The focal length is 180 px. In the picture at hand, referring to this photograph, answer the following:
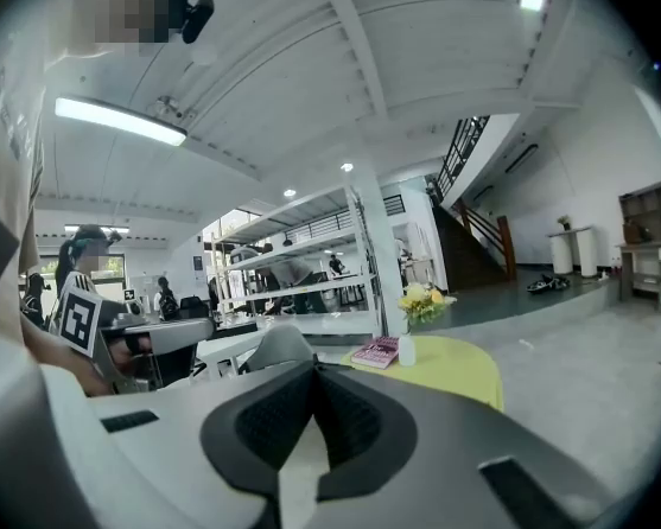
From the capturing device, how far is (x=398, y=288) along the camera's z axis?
1.791 m

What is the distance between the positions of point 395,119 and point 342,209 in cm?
132.2

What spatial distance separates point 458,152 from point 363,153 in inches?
165.31

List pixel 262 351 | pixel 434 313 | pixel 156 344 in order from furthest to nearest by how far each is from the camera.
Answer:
pixel 262 351, pixel 434 313, pixel 156 344

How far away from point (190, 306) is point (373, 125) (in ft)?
12.053

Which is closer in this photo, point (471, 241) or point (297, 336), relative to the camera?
point (297, 336)

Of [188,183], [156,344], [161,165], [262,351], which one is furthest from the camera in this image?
[188,183]

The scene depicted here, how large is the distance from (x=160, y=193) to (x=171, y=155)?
3.293ft

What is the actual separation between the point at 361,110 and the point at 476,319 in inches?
110.55

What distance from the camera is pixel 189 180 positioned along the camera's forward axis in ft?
7.064

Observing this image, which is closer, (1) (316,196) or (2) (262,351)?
(2) (262,351)

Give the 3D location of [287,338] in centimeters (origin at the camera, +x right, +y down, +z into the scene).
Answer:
(-30.9, 54.9, 123.2)

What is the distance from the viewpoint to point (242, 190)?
271.9cm

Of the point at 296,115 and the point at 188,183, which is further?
the point at 188,183

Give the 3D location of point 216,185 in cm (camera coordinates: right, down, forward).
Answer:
(-189.3, -135.9, 254.2)

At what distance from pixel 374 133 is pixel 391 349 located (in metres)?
2.328

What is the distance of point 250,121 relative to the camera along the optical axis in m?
1.581

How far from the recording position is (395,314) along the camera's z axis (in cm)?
179.2

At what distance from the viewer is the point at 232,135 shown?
66.48 inches

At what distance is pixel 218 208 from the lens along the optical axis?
2.989 m

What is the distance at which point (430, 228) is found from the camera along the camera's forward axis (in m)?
3.515

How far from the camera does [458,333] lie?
1.728 m

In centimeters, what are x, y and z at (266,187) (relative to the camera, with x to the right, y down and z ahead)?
(-100.2, -123.2, 262.4)
